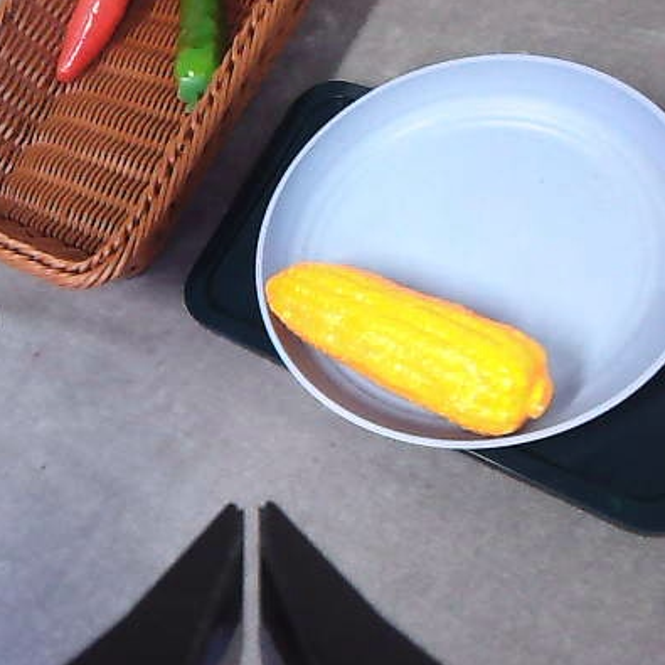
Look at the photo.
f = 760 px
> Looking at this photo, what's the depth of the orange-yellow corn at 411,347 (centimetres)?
Maybe 31.0 cm.
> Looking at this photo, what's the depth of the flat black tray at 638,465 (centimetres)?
Maybe 30.7 cm.
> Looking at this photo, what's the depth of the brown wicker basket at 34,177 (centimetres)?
Maybe 48.1 cm.
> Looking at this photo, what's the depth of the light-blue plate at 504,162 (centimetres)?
Maybe 37.5 cm.
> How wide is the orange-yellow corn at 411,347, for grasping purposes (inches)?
Just about 1.7 in.
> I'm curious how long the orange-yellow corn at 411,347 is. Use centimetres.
Around 13.3 cm, longest side.
